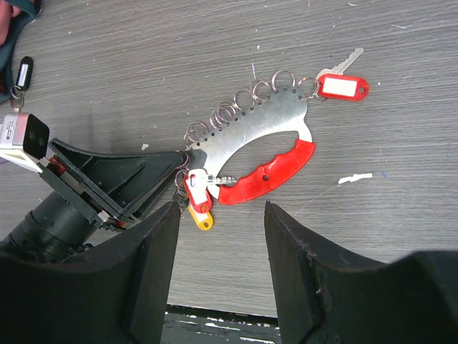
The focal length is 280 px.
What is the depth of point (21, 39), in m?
0.383
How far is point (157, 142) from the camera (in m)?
0.332
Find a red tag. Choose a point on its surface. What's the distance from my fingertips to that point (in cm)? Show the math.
Where the fingertips would meet: at (221, 209), depth ≈ 14.9 cm
Red tag: at (346, 87), depth ≈ 26.8 cm
Forward = object depth - fingertip depth = 26.8 - 14.9 = 11.9 cm
Right of the fingertips ≈ 11.8 cm
Down from the fingertips ≈ -10.2 cm
Distance = √(forward² + right² + down²) = √(11.9² + 11.8² + (-10.2)²) = 19.6 cm
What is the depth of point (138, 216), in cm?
28.1
